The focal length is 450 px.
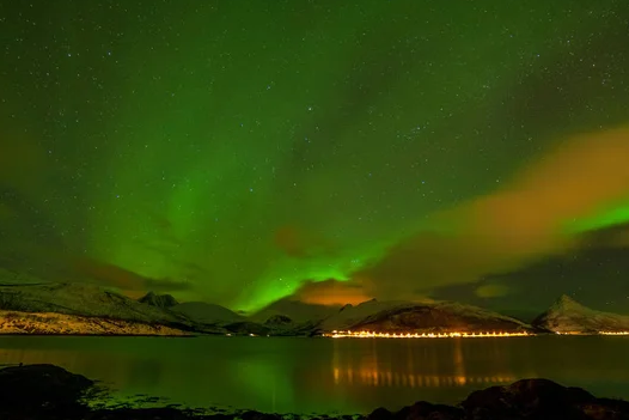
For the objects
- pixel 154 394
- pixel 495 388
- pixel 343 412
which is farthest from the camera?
pixel 154 394

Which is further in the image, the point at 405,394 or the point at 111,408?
the point at 405,394

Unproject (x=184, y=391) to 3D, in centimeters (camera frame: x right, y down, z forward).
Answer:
(-1462, 2025, 5055)

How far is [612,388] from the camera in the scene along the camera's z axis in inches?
2288

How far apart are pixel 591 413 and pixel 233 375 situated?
55.4 metres

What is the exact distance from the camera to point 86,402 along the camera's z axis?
38.5m

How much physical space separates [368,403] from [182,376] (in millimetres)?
33867

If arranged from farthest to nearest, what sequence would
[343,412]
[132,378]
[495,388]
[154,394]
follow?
[132,378], [154,394], [343,412], [495,388]

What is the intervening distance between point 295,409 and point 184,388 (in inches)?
750

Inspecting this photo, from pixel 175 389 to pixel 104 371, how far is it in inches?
927

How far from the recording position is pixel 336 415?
37.8 m

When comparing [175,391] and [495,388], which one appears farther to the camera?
[175,391]

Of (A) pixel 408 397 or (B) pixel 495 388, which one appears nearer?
(B) pixel 495 388

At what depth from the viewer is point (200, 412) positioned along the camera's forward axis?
37.2 m

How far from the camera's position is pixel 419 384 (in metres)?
63.5

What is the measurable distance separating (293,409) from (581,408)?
2315cm

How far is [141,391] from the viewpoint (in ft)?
159

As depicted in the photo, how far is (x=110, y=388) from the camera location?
49.7m

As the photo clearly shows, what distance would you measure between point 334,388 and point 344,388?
1386 mm

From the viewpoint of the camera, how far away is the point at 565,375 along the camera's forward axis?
75522 millimetres

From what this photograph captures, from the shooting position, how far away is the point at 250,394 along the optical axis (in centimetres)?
5111

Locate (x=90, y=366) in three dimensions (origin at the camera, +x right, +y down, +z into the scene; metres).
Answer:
(-38.23, 26.39, 76.22)

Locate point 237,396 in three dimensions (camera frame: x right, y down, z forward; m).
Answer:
(-8.39, 20.02, 48.81)
